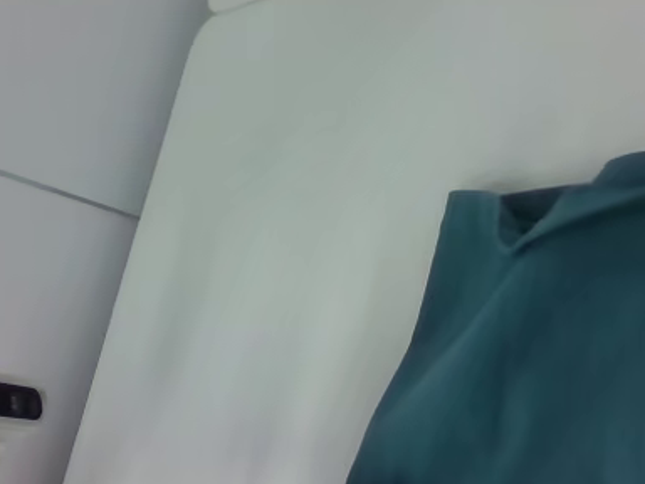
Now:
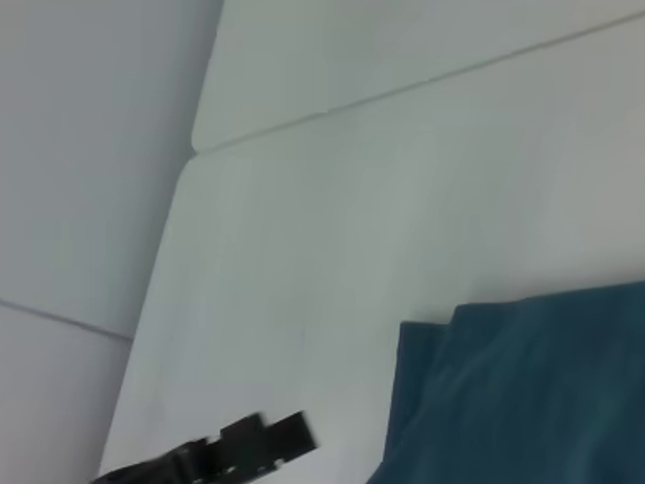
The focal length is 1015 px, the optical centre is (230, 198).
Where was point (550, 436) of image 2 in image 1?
[631, 314]
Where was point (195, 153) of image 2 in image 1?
[212, 14]
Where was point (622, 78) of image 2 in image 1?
out of view
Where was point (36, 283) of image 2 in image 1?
[36, 152]
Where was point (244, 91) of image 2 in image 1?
out of view
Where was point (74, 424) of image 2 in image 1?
[77, 303]
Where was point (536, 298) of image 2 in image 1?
[616, 158]
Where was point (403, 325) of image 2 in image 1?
[451, 193]
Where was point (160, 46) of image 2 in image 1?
out of view
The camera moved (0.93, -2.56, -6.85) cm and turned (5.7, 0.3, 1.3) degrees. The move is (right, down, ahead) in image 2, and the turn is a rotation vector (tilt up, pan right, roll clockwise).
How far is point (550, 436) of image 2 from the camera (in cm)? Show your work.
Match in image 1: (631, 314)
Lens distortion: small
With the camera's turn undone = (631, 314) rotated by (-5.7, -0.3, -1.3) degrees = (635, 408)
Shift in x = 635 - 550 = 85 px
Pixels from centre = 635 - 230 = 405 px
Depth = (focal length * move right - pixels from centre * move ahead) / shift = (1015 * 0.93 - 405 * (-6.85)) / 85 = (943.95 - (-2774.25)) / 85 = 3718.2 / 85 = 43.7 cm
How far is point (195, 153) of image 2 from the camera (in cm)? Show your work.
Match in image 1: (212, 14)
Lens distortion: small
With the camera's turn undone = (212, 14) rotated by (-5.7, -0.3, -1.3) degrees = (204, 117)
Shift in y = 117 - 153 = -36 px
Pixels from centre = 117 - 198 = -81 px
Depth = (focal length * move down - pixels from centre * move ahead) / shift = (1015 * (-2.56) - (-81) * (-6.85)) / (-36) = (-2598.4 - 554.85) / (-36) = -3153.25 / (-36) = 87.6 cm
